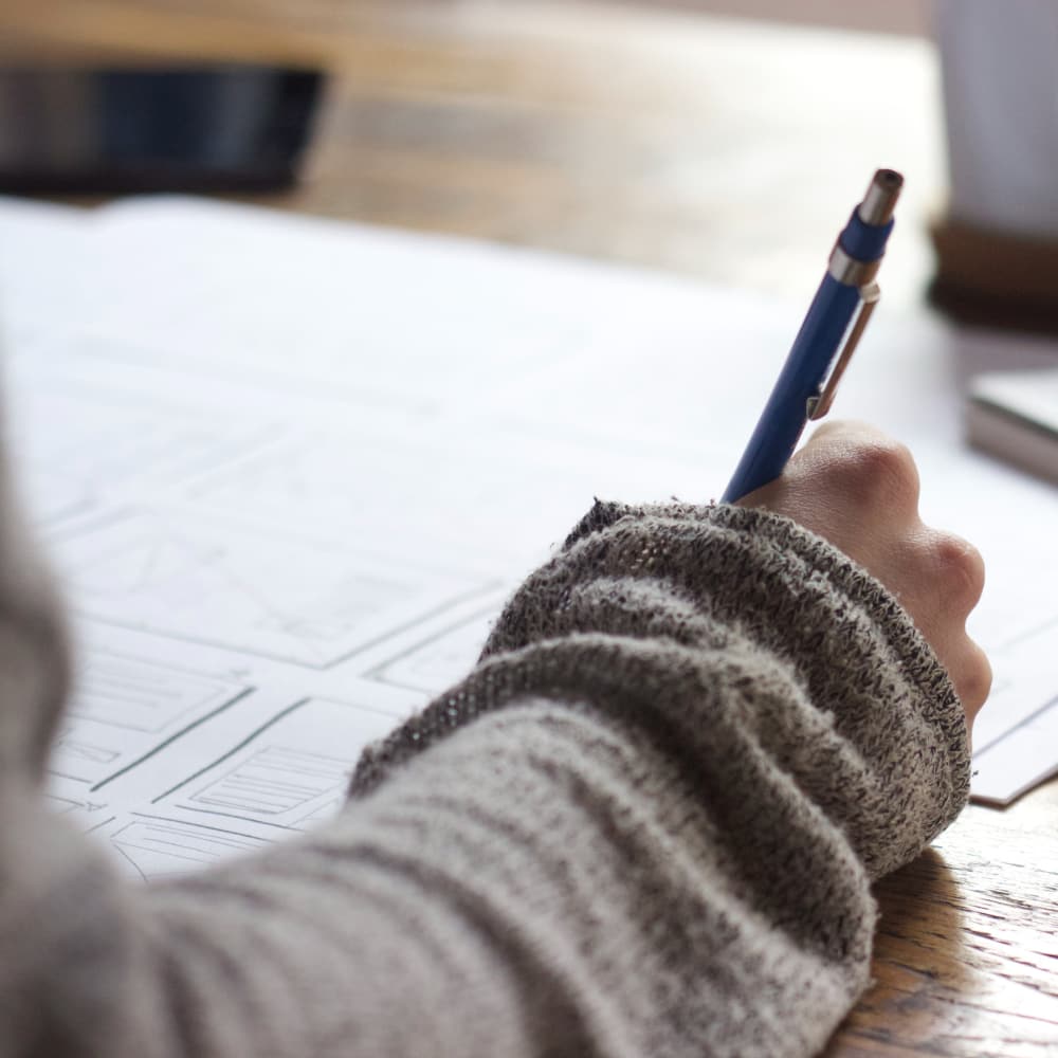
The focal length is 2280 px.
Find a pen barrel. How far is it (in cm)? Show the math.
Pixel: (795, 387)
Opposite edges: (733, 502), (845, 284)
Span in the image = √((845 − 733)² + (502 − 284)²) = 245 px
Real span ≈ 5.7 cm
Depth = focal length × real span ÷ span in the image = 2280 × 5.7 ÷ 245 = 53.0 cm
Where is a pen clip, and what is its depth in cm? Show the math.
Pixel: (845, 352)
Opposite edges: (814, 419), (876, 284)
Span in the image = √((876 − 814)² + (419 − 284)²) = 149 px
Real span ≈ 3.5 cm
Depth = focal length × real span ÷ span in the image = 2280 × 3.5 ÷ 149 = 53.6 cm
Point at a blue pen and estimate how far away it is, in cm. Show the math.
Pixel: (821, 338)
Opposite edges: (732, 503), (897, 172)
Span in the image = √((897 − 732)² + (503 − 172)²) = 370 px
Real span ≈ 8.5 cm
Depth = focal length × real span ÷ span in the image = 2280 × 8.5 ÷ 370 = 52.4 cm
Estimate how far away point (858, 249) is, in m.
0.51
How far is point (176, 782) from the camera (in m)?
0.55
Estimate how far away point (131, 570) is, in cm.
68.2
